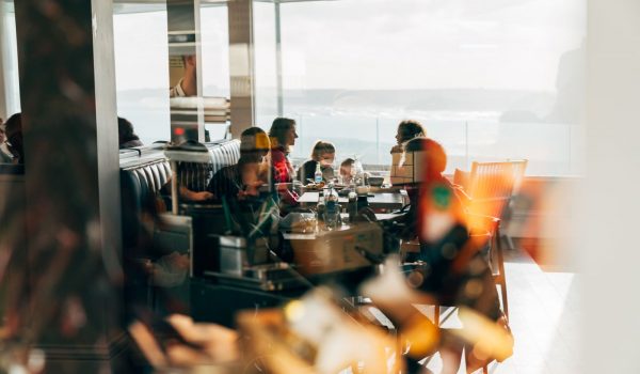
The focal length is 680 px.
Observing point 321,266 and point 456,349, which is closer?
point 321,266

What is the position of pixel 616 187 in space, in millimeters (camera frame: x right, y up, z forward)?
(753, -1, 1720)

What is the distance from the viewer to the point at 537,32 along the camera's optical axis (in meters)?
8.49

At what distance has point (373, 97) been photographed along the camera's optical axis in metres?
10.1

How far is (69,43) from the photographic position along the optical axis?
328 cm

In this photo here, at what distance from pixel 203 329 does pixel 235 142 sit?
3.50 meters

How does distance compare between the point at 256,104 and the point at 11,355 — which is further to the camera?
the point at 256,104

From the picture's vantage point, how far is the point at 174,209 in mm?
4176

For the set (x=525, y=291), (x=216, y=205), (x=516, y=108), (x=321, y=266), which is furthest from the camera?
(x=516, y=108)

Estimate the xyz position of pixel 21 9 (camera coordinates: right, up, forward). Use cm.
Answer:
(-145, 86, 328)

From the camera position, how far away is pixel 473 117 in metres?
9.47

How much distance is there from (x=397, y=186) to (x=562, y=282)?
76.8 inches

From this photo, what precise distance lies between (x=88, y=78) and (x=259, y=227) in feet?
3.72

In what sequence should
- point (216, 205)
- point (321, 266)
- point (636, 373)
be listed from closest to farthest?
point (636, 373) → point (321, 266) → point (216, 205)

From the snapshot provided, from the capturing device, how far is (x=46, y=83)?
130 inches

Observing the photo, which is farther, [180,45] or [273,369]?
[180,45]

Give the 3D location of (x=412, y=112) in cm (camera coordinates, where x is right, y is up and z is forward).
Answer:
(139, 112, 1019)

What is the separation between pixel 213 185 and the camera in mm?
4207

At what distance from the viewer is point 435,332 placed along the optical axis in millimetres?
3580

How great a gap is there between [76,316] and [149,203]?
842mm

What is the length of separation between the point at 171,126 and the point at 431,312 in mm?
4023

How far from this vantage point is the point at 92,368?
3393 mm

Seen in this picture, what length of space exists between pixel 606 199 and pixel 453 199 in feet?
5.59
